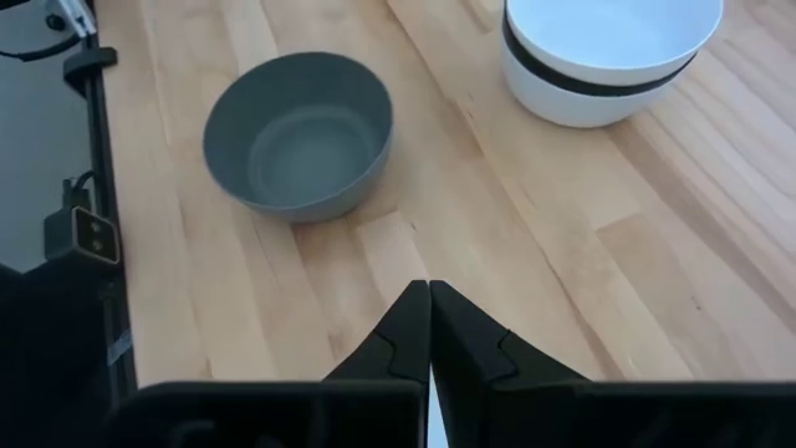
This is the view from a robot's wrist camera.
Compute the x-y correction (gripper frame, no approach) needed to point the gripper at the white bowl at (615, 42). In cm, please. 20 right, then 8 up
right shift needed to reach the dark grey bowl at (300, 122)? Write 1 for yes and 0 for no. 0
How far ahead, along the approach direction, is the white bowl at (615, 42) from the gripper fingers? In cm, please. 32
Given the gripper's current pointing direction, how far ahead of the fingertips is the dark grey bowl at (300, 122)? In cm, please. 31
